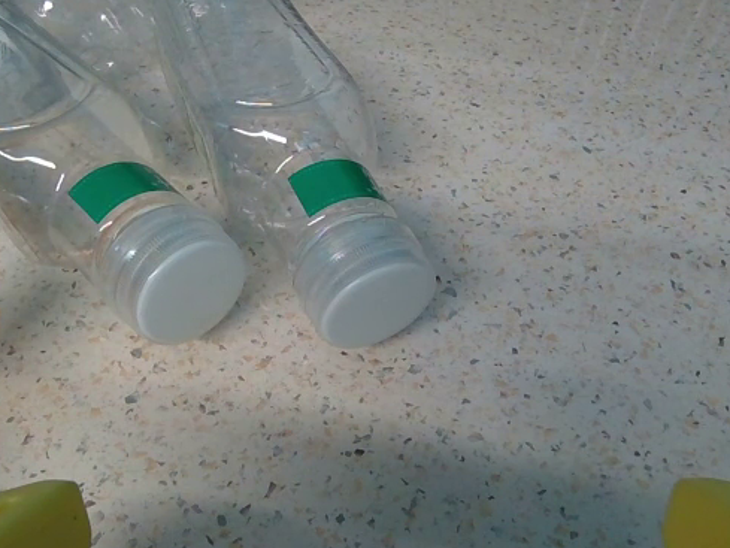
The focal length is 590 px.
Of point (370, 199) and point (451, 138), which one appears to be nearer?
point (370, 199)

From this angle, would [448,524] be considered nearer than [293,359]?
Yes

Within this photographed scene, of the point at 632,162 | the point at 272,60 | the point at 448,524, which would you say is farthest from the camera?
the point at 632,162

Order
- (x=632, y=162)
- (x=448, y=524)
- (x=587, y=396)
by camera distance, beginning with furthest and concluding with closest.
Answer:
(x=632, y=162) > (x=587, y=396) > (x=448, y=524)

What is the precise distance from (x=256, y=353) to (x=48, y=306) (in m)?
0.079

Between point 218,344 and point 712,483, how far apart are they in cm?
15.3

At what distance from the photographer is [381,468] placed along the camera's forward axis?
0.561ft

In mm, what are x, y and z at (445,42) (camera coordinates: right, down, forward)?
(44, -127, 325)

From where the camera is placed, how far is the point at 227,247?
174 mm

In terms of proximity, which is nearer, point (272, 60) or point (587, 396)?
point (587, 396)

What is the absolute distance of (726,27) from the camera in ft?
1.108

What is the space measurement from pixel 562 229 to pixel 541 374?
0.069 meters

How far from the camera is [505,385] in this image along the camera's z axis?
0.189m

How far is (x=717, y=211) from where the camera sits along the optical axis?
24.1 centimetres

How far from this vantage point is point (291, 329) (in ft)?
0.664

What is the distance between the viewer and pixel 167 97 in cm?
29.1

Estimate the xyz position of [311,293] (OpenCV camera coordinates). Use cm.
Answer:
(-1.6, 0.6, 17.3)

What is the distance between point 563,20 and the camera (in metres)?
0.342

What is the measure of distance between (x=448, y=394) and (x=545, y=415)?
1.21 inches

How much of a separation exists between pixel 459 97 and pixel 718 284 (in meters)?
0.145

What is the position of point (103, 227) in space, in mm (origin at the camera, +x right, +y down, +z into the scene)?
(-76, -13, 171)

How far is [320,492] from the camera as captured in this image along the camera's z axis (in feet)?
0.545
